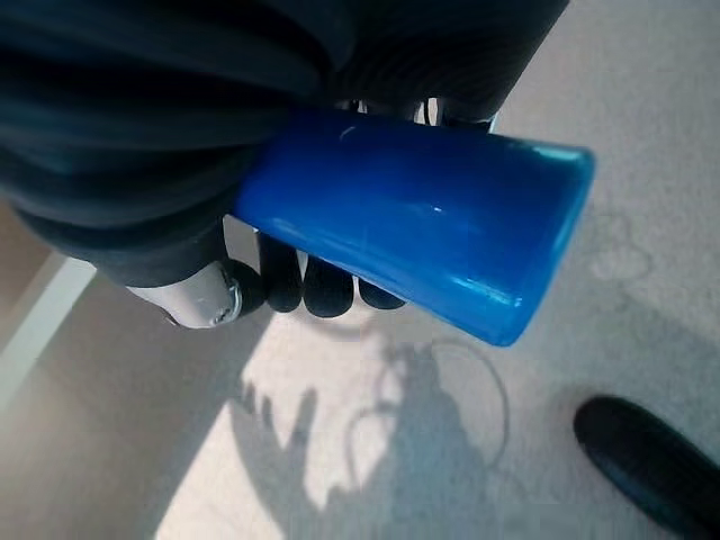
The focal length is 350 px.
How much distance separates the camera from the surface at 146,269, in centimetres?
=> 7.2 centimetres
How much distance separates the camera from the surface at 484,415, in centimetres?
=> 34.2 centimetres
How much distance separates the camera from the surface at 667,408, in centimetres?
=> 33.5 centimetres
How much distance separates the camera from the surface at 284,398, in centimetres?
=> 34.5 centimetres
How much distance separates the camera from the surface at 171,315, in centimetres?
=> 9.6 centimetres
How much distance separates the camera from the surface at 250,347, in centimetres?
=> 36.4 centimetres
